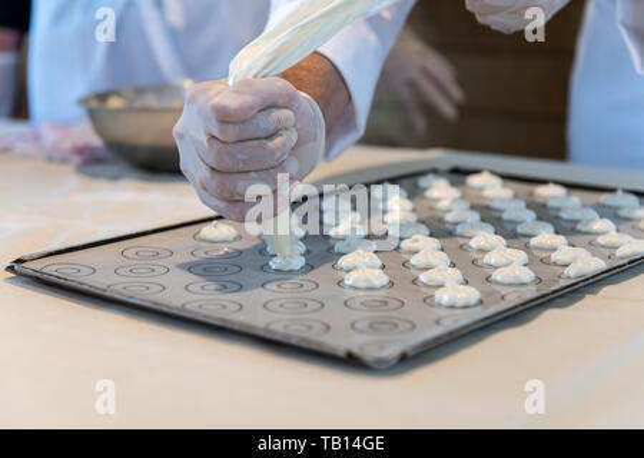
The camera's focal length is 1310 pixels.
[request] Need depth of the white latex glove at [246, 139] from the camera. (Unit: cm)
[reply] 97
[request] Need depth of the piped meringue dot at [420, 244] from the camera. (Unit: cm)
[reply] 104
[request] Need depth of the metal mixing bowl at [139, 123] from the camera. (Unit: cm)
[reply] 136
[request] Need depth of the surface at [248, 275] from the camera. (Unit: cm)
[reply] 98
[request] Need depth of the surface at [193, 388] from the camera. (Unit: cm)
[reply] 81
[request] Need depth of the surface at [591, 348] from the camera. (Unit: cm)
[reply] 87
